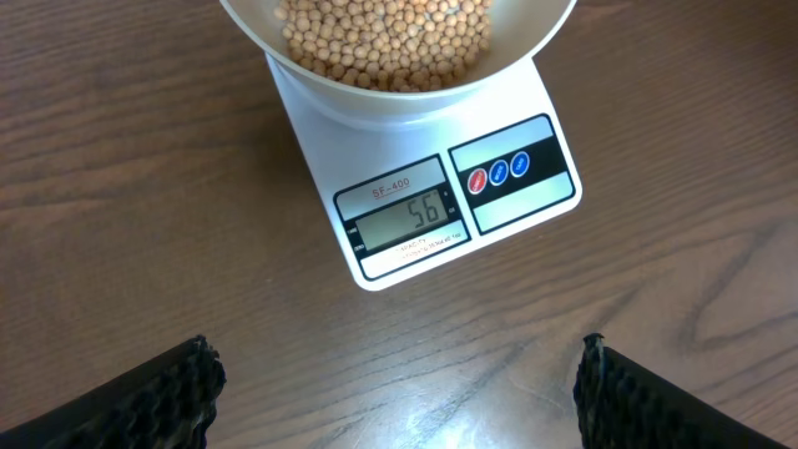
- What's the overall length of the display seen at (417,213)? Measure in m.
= 0.052
